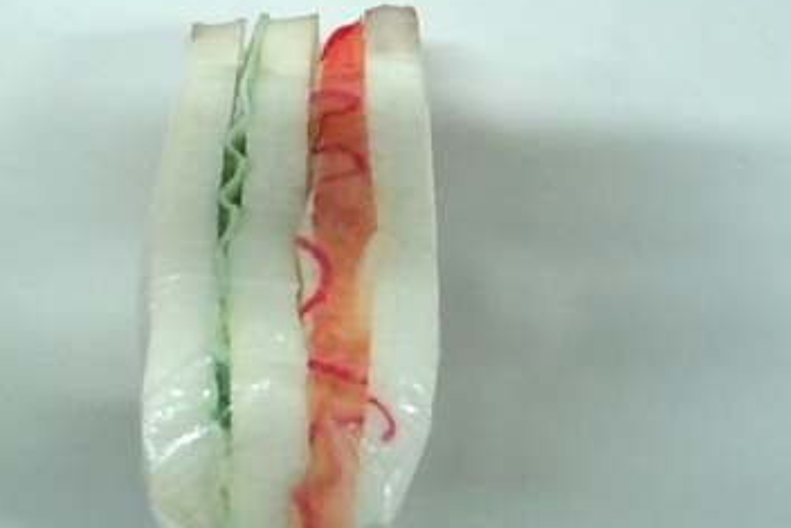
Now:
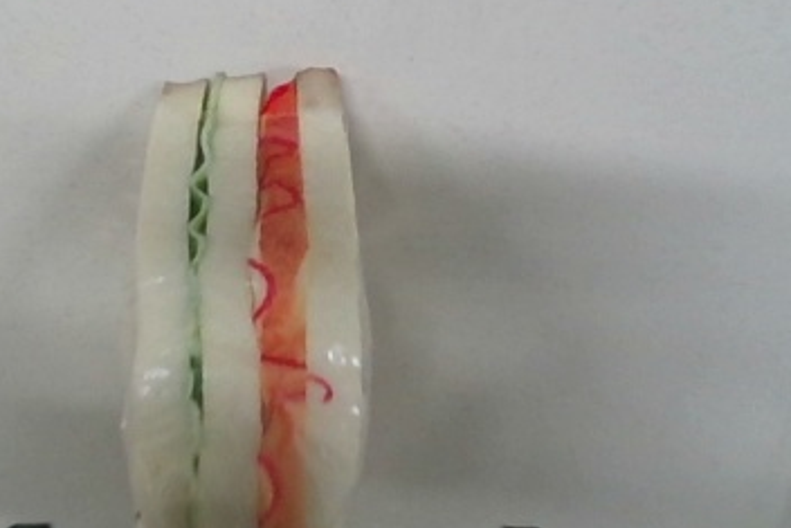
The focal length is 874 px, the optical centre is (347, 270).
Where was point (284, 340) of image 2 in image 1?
moved
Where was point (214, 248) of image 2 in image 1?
moved
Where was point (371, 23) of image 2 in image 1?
[670, 65]
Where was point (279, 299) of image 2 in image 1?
moved
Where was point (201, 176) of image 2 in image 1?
moved
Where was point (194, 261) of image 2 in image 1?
moved
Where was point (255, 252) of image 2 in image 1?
moved
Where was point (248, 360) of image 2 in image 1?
moved
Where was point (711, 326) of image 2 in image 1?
out of view
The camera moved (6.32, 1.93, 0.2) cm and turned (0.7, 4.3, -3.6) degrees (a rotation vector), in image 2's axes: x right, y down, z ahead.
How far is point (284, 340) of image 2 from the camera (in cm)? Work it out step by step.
Same point in image 1: it moved, so can't triangulate
Estimated depth ~ 18.0 cm
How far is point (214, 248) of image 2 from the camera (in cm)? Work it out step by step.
Same point in image 1: it moved, so can't triangulate
Estimated depth ~ 19.2 cm
